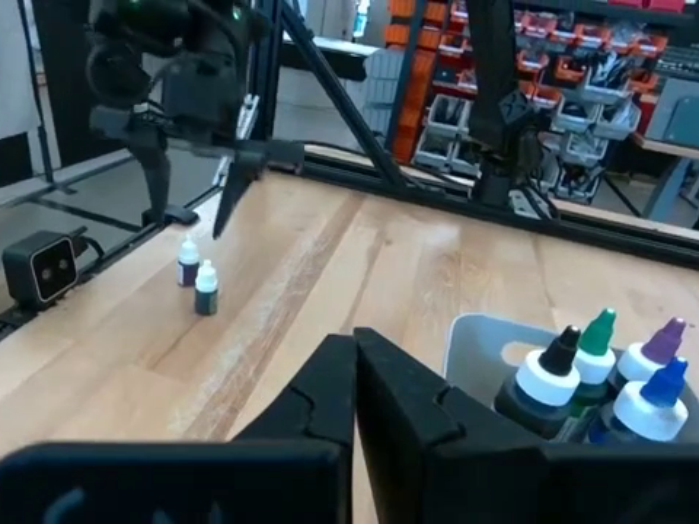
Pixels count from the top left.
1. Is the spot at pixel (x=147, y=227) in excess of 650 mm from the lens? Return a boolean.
false
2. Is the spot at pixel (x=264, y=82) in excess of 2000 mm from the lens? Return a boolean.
false
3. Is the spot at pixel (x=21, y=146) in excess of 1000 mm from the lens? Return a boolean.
true
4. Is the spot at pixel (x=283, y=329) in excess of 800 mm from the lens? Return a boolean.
false
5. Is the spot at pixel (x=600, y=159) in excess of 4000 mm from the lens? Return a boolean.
false
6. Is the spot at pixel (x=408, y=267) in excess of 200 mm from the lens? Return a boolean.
true
